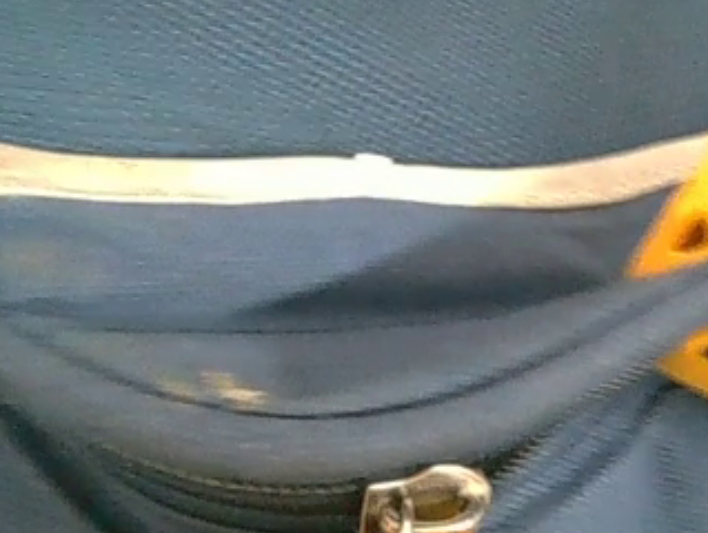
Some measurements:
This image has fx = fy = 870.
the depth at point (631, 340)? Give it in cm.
About 9.5 centimetres.
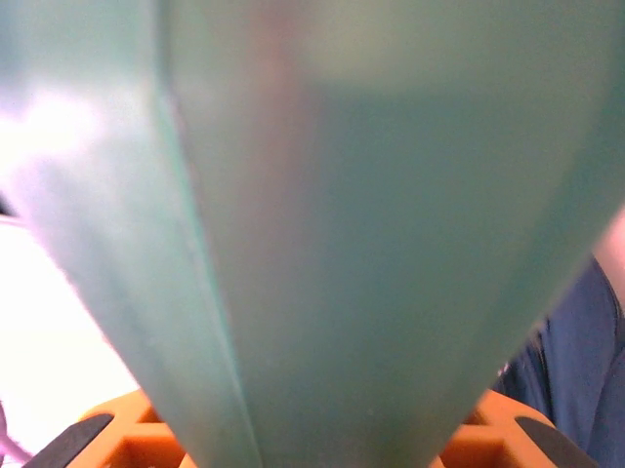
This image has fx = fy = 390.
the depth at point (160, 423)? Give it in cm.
About 6.1 centimetres.
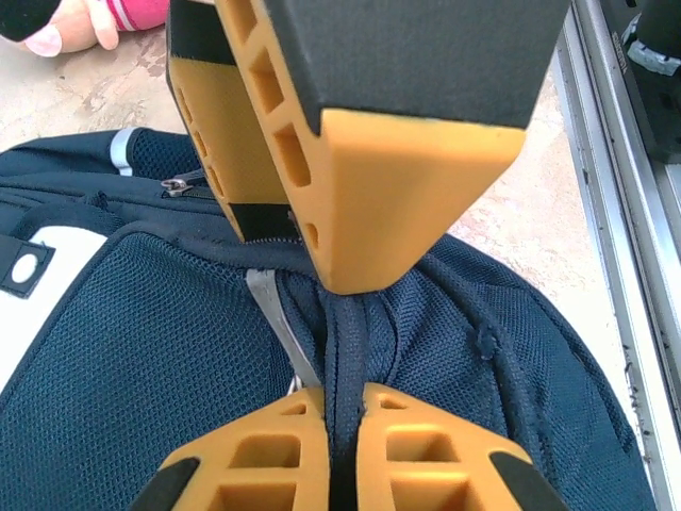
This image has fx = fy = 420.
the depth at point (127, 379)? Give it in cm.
About 12.2 centimetres.
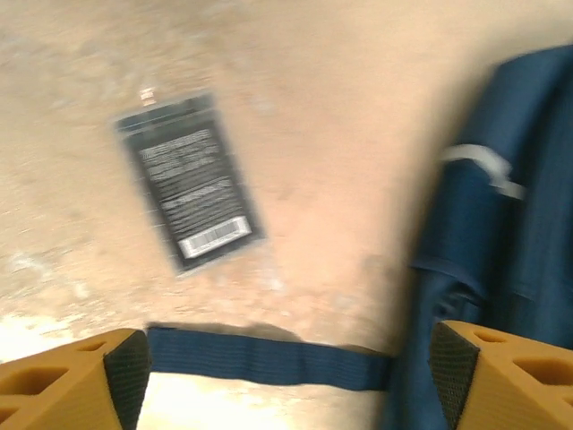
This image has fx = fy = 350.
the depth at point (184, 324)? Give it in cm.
About 19.5 centimetres.
